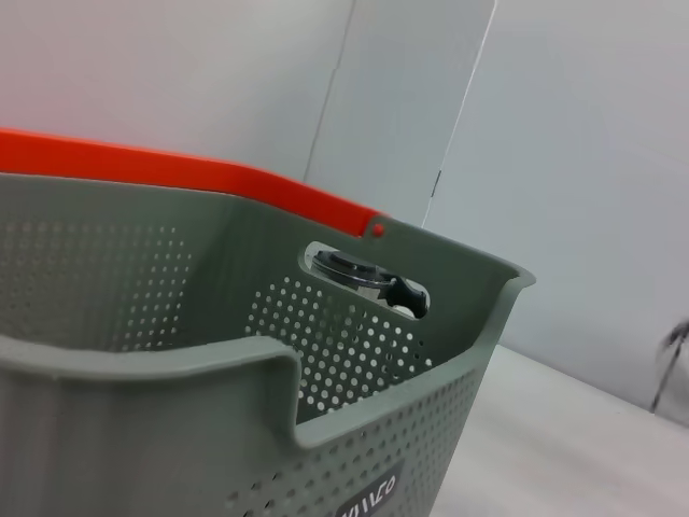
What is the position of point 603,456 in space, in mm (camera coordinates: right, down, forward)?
(271, 197, 675)

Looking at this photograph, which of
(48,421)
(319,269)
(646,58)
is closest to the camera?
(48,421)

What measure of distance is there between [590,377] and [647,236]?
20.4cm

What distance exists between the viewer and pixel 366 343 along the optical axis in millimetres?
487

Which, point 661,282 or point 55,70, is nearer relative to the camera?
point 55,70

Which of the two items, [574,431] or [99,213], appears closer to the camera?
[99,213]

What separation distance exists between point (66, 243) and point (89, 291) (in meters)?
0.041

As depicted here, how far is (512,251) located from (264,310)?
20.96 inches

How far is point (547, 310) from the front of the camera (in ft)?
3.048

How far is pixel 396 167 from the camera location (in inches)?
33.80

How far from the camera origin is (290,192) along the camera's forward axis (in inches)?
20.05

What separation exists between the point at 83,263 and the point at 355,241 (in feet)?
0.619

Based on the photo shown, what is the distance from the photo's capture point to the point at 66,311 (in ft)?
1.405

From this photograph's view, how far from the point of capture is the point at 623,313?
87.7 centimetres

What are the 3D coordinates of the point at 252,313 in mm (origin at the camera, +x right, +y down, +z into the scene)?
(-69, 41, 527)

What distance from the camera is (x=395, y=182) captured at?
870mm

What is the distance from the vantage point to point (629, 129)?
864mm

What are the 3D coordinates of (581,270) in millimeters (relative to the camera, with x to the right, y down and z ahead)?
(334, 11, 903)

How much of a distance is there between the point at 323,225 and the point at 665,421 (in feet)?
1.945

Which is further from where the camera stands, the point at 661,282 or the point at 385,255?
the point at 661,282

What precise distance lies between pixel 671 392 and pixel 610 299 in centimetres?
13.7

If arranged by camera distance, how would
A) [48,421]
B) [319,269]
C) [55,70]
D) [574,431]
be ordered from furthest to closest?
[574,431], [319,269], [55,70], [48,421]

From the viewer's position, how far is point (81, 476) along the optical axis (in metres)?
0.147
